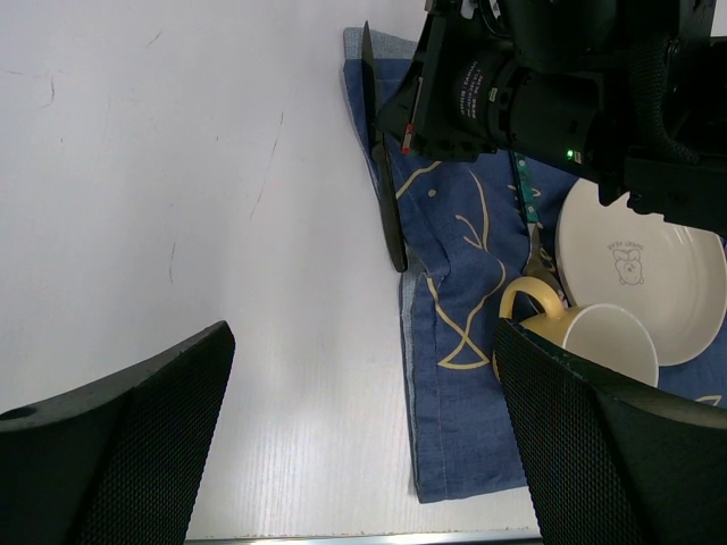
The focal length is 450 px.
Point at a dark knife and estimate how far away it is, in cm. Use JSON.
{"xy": [372, 95], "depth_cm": 37.2}
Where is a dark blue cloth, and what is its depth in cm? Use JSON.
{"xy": [466, 232], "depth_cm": 34.8}
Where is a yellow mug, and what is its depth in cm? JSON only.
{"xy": [602, 332], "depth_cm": 31.8}
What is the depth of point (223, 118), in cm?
35.0
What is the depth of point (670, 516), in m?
0.066
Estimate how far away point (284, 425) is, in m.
0.322
